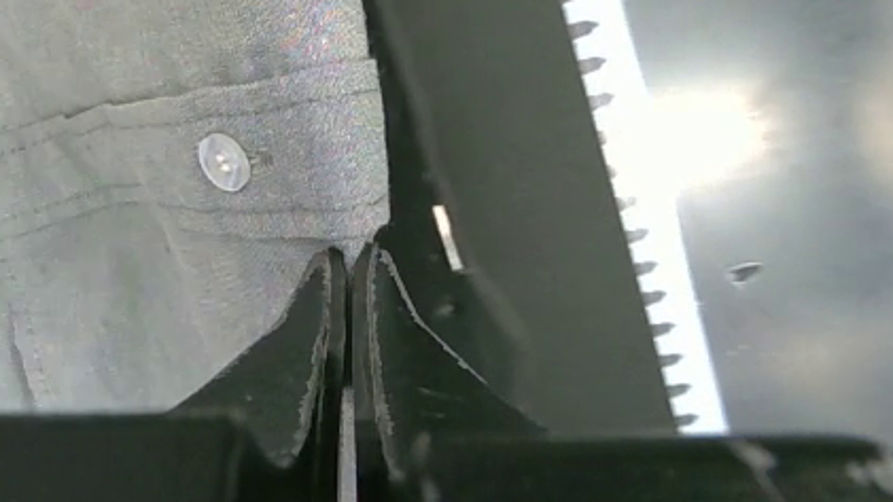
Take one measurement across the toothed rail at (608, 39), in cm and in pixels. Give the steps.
Physical span: about 1.7 cm
Endpoints: (575, 49), (630, 33)
Span in the image = sqrt((630 - 575)^2 + (49 - 33)^2) = 57 px
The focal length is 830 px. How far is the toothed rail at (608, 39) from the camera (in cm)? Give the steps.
Distance = focal length * physical span / span in the image = 830 * 1.7 / 57 = 24.8 cm
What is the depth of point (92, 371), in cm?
25.3
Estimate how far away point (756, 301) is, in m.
0.26
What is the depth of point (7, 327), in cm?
26.3
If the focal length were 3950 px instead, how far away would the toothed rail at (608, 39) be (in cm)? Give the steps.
Distance = focal length * physical span / span in the image = 3950 * 1.7 / 57 = 117.8 cm
